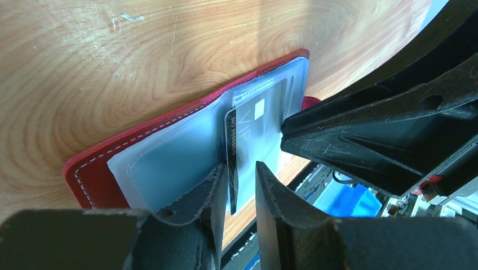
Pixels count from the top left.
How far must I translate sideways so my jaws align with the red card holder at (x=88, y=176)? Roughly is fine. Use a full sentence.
Taken left-right from the claw, the red card holder at (x=88, y=176) is located 5cm to the left.
